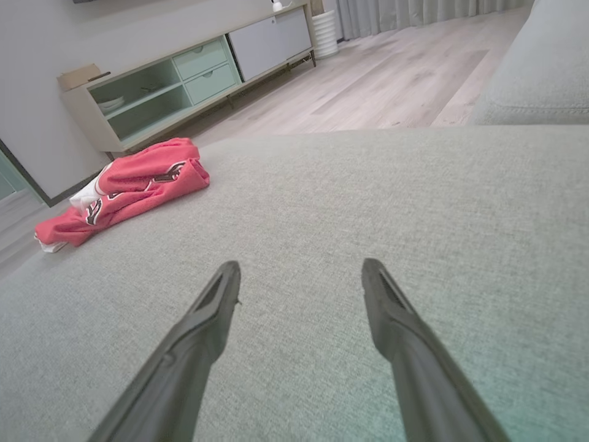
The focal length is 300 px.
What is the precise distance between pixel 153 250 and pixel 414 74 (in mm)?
1953

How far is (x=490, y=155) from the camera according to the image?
0.23 m

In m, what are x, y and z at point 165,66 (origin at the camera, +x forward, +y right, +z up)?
(1.911, -0.785, 0.939)

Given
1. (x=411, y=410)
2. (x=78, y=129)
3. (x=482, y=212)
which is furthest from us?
(x=78, y=129)

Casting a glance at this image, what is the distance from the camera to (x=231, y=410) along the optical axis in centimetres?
13.4

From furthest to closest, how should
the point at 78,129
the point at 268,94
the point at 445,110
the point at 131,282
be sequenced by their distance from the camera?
the point at 268,94 → the point at 78,129 → the point at 445,110 → the point at 131,282

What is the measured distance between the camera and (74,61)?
69.56 inches

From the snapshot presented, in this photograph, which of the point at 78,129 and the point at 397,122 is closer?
the point at 397,122

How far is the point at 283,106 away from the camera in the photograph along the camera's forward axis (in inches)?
81.71

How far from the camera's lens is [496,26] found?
2256mm

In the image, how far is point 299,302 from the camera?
168 mm

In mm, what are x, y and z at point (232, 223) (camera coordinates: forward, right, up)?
(262, -53, -3)

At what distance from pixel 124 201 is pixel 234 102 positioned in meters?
2.51

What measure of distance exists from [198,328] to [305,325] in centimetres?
8.8

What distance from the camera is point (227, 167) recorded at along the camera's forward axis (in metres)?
0.39

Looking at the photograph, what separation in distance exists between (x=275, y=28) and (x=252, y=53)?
0.33m

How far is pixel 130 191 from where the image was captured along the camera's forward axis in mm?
361

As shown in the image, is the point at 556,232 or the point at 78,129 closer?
the point at 556,232

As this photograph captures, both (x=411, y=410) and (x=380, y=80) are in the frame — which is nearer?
(x=411, y=410)

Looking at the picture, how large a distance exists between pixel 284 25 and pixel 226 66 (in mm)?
713

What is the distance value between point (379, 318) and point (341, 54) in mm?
3384

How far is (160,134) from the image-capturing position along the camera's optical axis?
1986 millimetres

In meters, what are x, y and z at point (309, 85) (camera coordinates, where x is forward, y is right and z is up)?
(2.347, 0.112, 1.009)
